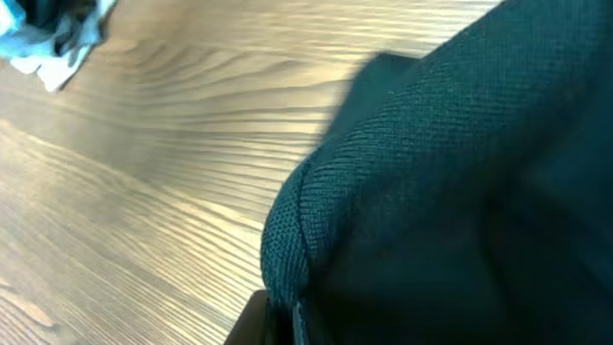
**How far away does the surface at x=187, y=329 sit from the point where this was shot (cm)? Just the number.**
34.2

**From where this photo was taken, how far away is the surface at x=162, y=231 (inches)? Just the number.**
14.4

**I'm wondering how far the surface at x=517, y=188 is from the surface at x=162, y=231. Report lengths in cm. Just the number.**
26.5

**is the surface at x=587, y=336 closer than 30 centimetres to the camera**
Yes.

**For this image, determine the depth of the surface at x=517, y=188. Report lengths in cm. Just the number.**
24.5

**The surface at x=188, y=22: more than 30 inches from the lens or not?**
No.

